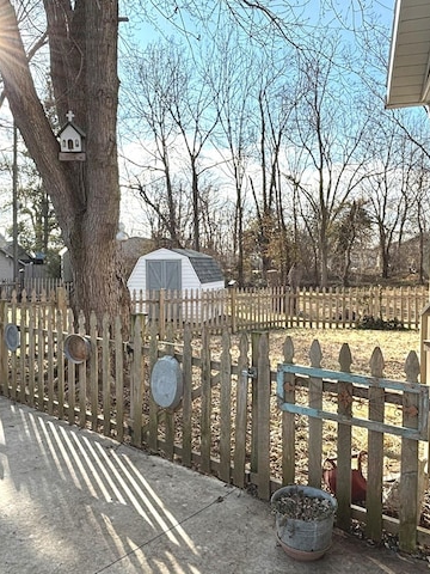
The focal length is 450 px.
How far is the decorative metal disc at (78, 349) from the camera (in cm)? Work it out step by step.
Edges: (77, 333), (77, 364)
True size ≈ 30.8 cm
Apparent size = 364 - 333 = 31 px
Distance = focal length · true size / apparent size = 450 · 30.8 / 31 = 447.1 cm
